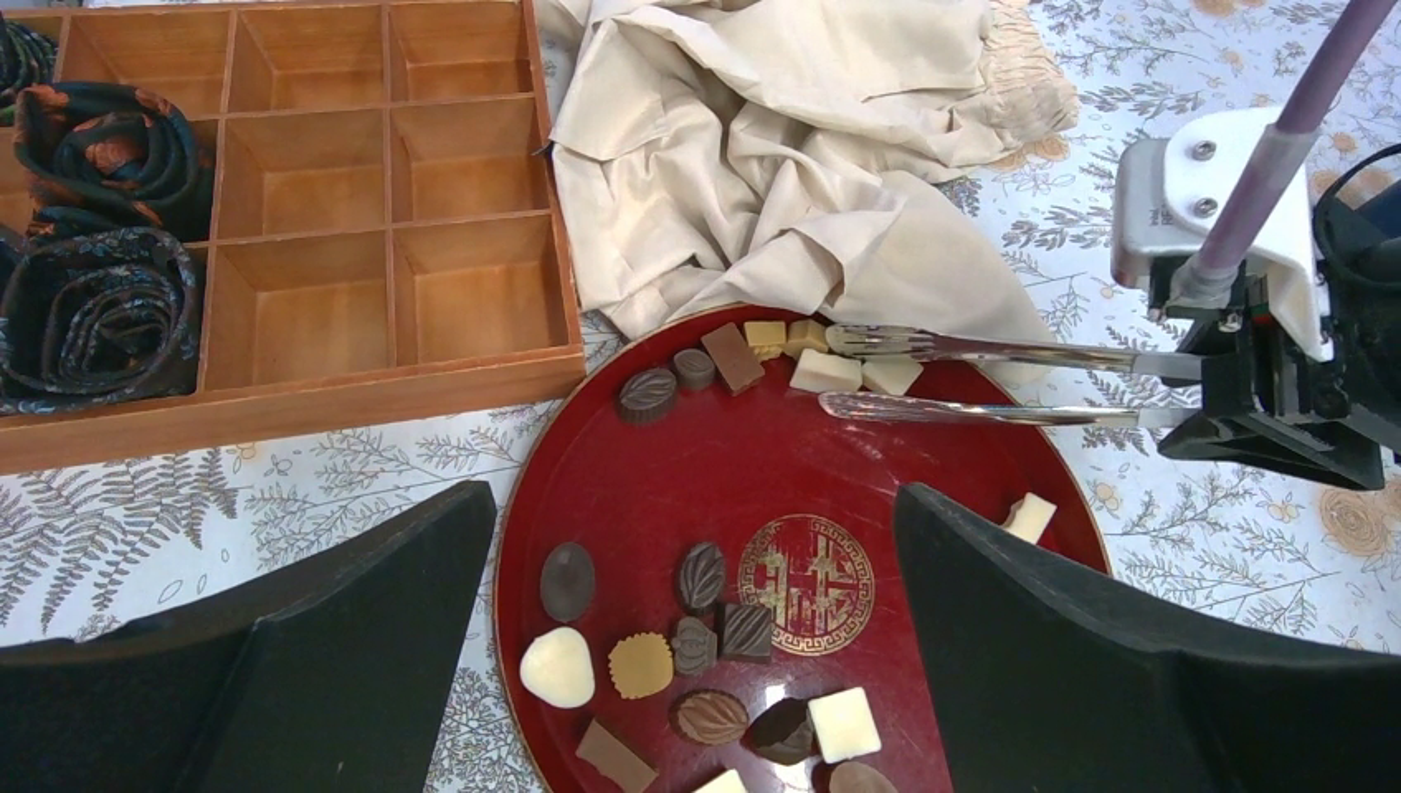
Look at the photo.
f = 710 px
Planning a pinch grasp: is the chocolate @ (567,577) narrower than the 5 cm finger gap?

yes

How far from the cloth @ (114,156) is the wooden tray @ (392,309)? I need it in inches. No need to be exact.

6

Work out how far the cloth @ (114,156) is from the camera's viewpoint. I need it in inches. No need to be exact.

13

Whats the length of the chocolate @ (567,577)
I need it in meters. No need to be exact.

0.04

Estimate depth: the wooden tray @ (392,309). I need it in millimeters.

351

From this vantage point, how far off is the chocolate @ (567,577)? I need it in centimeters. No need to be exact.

33

